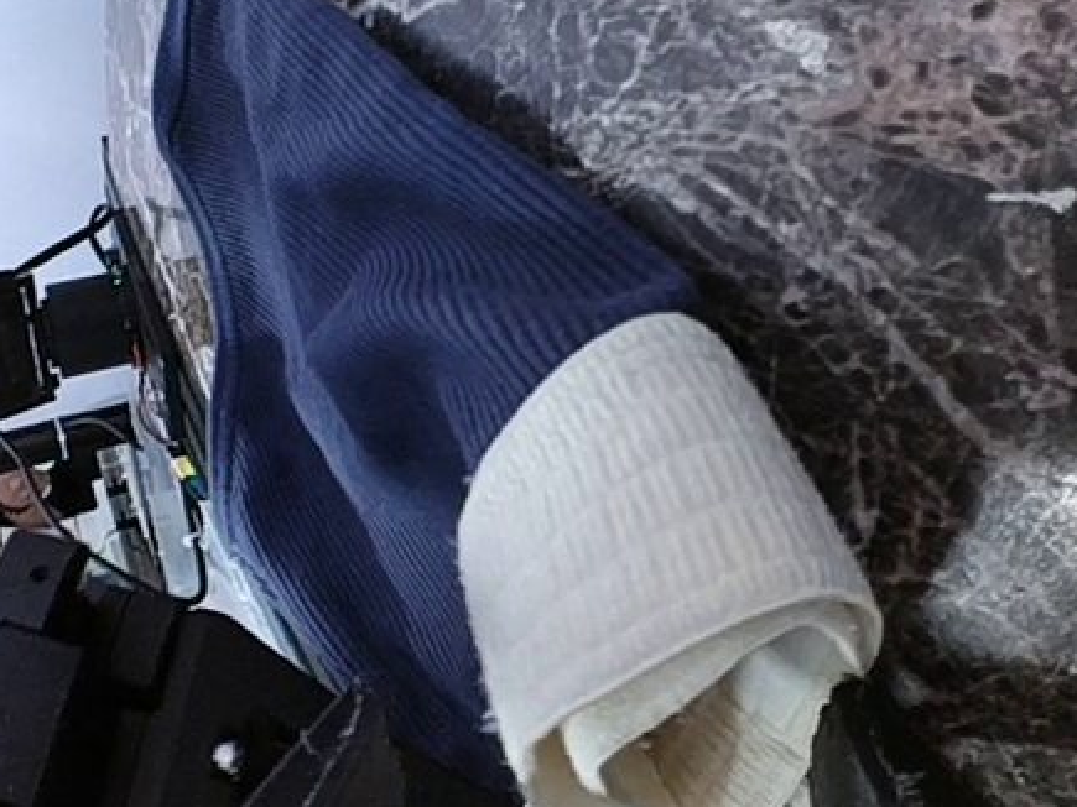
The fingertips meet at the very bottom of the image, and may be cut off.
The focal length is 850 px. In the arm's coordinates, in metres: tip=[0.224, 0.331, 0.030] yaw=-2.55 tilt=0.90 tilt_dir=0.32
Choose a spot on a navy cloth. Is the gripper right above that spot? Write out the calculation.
Navy cloth: pixel (404, 276)
Going straight down, the gripper lands at: (606, 768)
Offset right in the image ≈ -0.059 m
Offset up in the image ≈ 0.052 m
Image right, in the arm's axes = (cos(yaw), sin(yaw)) = (cos(-2.55), sin(-2.55)) = (-0.830, -0.558)
Image up, in the arm's axes = (-sin(yaw), cos(yaw)) = (0.558, -0.830)
Move = offset right · image right + offset up · image up = -0.059 · (-0.830, -0.558) + 0.052 · (0.558, -0.830) = (0.078, -0.010) m
New position = tip + move = (0.224, 0.331) + (0.078, -0.010) = (0.302, 0.321) m
Length of the move = √(0.078² + (-0.010)²) = 0.079 m
Lined up (within 0.02 m)? 0.079 ≥ 0.02, so no
